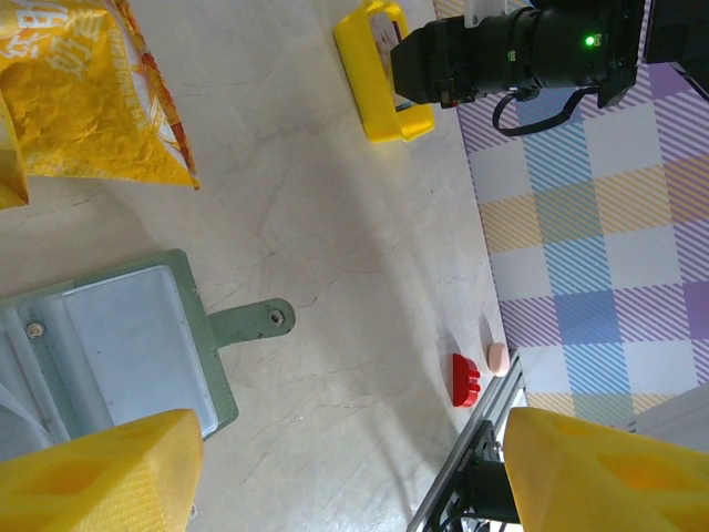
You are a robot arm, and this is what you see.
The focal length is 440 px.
Prompt: Point [481, 118] or point [445, 409]: which one is nearer the camera? Answer in a sentence.
Response: Point [445, 409] is nearer.

Prompt: What's the depth to point [52, 38]? Tell me briefly.
Response: 146 millimeters, roughly.

Prompt: Depth of point [206, 399] from the viewer? Answer in a sentence.
Response: That's 235 millimeters.

Prompt: What distance is point [629, 349] from the camera at? Tell me briefly.
Response: Depth: 680 millimeters.

Prompt: How far into the scene is point [380, 122], counting from the camera? Tell me briefly.
Response: Around 420 millimeters.

